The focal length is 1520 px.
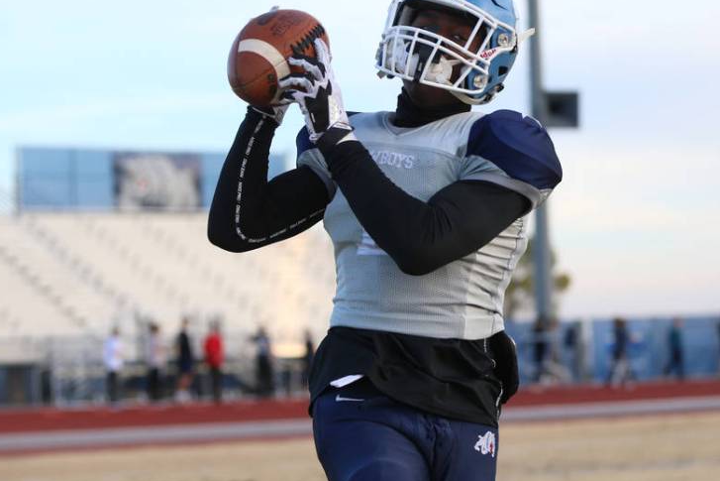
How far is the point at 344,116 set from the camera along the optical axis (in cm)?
353

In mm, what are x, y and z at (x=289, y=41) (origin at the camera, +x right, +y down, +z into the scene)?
(-170, -481, 3679)

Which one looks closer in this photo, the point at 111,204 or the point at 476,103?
the point at 476,103

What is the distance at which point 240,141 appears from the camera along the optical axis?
3.90 meters

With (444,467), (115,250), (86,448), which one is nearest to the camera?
(444,467)

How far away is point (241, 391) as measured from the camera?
3230 centimetres

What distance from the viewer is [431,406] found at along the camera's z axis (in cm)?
347

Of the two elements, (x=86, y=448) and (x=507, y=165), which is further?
(x=86, y=448)

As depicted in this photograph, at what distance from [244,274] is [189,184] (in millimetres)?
3462

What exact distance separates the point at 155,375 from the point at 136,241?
46.8 ft

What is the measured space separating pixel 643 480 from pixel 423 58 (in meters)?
10.2

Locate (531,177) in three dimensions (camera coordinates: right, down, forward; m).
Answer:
(0.40, -0.15, 3.55)

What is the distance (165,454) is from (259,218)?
1499 cm

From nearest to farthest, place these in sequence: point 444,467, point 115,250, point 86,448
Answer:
point 444,467, point 86,448, point 115,250

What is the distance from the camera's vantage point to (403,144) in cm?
364

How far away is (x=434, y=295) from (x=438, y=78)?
54 cm

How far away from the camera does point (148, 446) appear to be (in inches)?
788

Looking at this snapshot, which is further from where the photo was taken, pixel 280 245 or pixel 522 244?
pixel 280 245

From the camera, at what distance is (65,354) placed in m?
31.1

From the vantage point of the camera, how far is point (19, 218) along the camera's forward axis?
4181 cm

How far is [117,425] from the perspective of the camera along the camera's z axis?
961 inches

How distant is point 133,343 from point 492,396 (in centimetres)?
3128

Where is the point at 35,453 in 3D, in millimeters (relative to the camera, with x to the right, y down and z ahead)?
(-4096, 2685, 19094)
